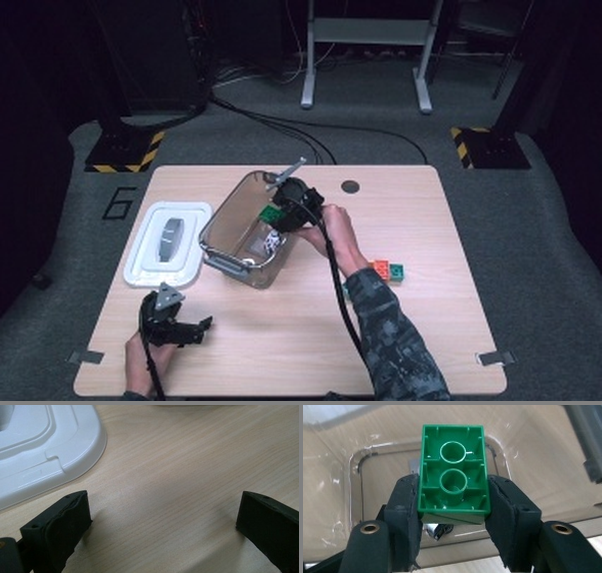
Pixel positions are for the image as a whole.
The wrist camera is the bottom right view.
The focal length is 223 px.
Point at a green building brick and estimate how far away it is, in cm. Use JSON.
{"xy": [452, 472], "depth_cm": 9.1}
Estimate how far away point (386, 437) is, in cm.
28.5
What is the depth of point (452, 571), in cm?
23.4
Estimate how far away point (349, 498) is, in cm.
25.4
